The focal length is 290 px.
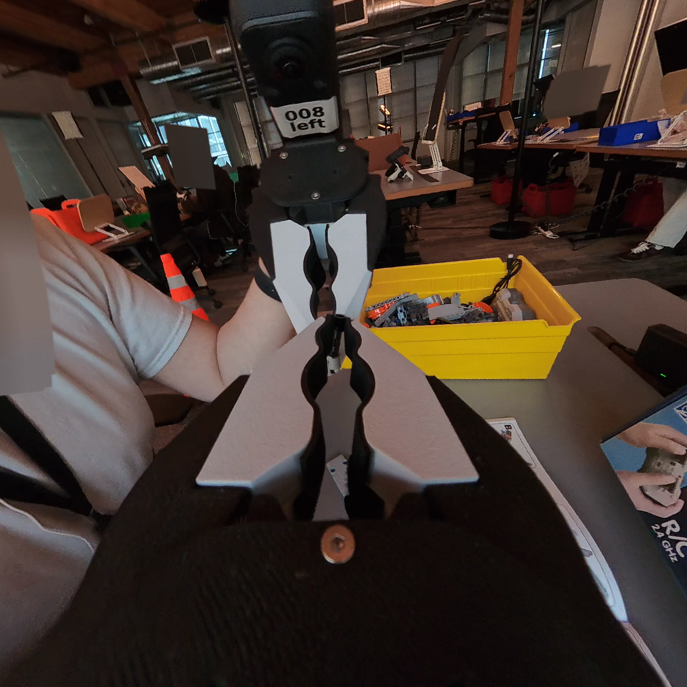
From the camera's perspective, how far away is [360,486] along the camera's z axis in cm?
30.3

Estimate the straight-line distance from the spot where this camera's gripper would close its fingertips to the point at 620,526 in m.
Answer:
0.305

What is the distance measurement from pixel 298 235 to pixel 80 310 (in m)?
0.264

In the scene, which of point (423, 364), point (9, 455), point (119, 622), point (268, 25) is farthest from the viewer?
point (423, 364)

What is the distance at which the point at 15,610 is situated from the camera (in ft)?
0.720

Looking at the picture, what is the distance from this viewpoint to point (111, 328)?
0.318m

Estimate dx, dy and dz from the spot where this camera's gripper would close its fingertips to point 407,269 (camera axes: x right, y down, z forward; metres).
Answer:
(0.121, -0.124, 0.382)

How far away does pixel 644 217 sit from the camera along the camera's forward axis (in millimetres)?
2392

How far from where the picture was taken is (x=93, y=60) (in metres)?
4.918

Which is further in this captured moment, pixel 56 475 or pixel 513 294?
pixel 513 294

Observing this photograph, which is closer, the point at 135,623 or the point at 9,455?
the point at 135,623

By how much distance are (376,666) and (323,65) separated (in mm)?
209

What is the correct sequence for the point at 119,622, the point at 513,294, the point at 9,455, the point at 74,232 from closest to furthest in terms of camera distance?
the point at 119,622
the point at 9,455
the point at 513,294
the point at 74,232

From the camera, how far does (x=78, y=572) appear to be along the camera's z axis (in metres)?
0.266

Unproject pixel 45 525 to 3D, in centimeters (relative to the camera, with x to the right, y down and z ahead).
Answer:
(-25.0, 15.3, 24.3)

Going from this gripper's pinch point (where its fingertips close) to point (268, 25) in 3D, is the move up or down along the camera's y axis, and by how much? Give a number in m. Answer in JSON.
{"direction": "up", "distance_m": 0.120}

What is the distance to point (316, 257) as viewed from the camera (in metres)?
0.193

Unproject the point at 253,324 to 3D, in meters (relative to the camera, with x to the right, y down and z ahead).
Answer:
(-0.113, -0.023, 0.360)

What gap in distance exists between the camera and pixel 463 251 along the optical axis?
9.134ft

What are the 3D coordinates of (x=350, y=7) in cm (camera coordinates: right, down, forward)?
(11.6, -530.2, 454.6)

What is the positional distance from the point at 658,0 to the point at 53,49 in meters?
9.405

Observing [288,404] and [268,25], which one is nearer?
[288,404]

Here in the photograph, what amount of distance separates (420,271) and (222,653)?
1.797ft

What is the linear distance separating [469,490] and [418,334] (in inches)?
12.68

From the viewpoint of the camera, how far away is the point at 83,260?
0.307 m

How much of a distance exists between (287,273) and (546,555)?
0.165m

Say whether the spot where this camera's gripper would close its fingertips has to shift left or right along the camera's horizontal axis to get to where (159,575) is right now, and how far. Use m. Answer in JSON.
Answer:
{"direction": "left", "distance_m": 0.028}
